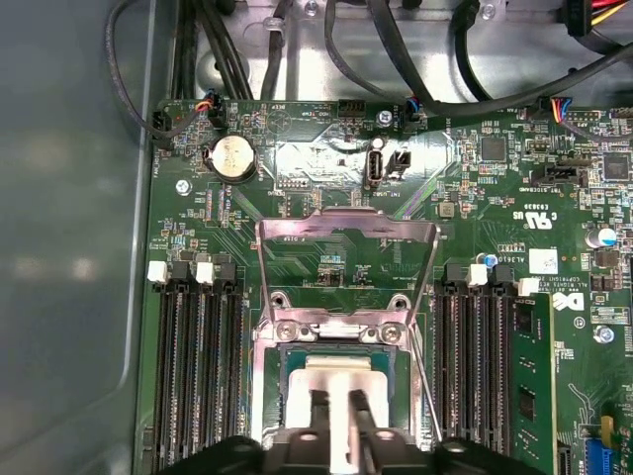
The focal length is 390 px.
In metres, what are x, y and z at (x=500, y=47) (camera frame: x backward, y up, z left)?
(-0.204, 0.102, -0.097)

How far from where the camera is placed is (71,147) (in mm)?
132

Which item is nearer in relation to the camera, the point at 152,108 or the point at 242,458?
the point at 242,458

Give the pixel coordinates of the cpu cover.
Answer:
(346, 224)

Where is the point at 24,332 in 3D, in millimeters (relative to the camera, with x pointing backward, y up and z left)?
(-112, -26, 85)

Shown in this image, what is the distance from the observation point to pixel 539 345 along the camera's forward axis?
15.1 cm

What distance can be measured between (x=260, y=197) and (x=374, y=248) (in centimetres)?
5.8

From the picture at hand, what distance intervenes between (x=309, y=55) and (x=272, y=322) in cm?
13.9

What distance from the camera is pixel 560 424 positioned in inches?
6.81

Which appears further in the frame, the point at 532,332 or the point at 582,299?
the point at 582,299

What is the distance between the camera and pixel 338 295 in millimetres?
180

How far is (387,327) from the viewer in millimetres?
176

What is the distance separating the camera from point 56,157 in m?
0.12

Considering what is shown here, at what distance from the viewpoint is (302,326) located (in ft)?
0.57

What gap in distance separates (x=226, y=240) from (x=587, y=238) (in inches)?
6.64

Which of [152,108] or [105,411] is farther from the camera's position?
[152,108]

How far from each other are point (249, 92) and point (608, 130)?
17.8 centimetres

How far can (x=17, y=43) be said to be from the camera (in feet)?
0.35
